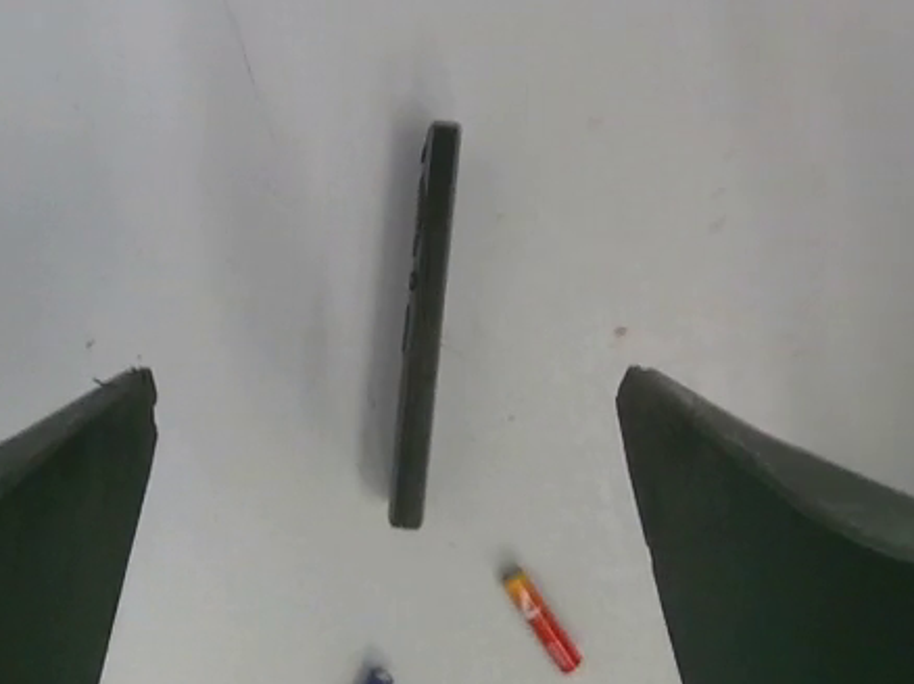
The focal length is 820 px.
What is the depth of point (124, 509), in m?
0.132
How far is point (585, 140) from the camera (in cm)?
33.6
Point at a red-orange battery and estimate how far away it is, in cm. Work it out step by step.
Pixel: (524, 595)
Edge pixels: (509, 572), (574, 669)
Size in pixels = √((574 − 509)² + (669 − 572)²) = 117 px
True size ≈ 4.6 cm
Distance from the camera = focal length × true size ÷ size in pixels = 820 × 4.6 ÷ 117 = 32.2 cm
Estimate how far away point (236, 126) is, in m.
0.338
